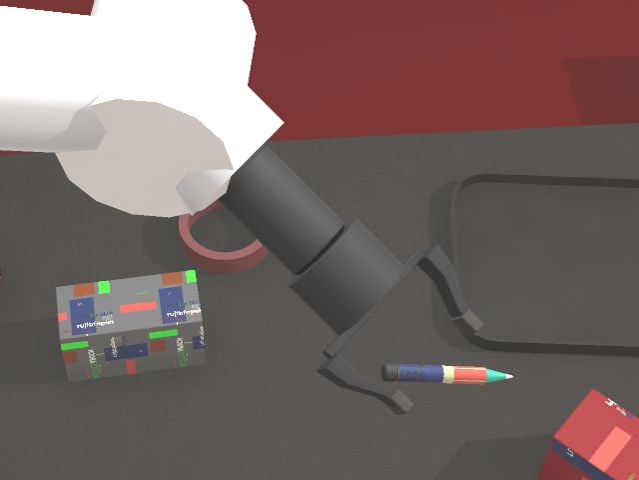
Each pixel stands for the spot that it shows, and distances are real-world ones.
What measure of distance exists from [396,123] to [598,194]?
0.947 m

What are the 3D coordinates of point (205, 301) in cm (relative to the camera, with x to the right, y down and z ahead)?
(-11.3, 6.0, 134.1)

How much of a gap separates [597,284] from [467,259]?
0.132 metres

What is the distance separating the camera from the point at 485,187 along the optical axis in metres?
1.438

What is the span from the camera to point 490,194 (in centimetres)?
143.3

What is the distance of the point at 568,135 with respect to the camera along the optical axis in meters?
1.491

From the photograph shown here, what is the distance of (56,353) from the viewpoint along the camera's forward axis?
129.8cm

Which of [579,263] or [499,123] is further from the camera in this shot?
[499,123]

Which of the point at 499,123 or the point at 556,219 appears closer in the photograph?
the point at 556,219

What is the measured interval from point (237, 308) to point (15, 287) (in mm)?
220

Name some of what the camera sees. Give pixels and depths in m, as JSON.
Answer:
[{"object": "box", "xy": [130, 325], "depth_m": 1.232}]

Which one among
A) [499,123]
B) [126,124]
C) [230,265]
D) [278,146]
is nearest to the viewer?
[126,124]

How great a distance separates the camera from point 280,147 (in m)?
1.467

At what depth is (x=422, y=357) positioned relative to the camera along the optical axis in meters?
1.309

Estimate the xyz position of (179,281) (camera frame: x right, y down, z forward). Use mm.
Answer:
(-130, 38, 1263)

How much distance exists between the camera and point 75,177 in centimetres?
84.7

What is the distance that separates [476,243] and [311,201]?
22.05 inches

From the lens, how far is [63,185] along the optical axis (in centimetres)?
142.5
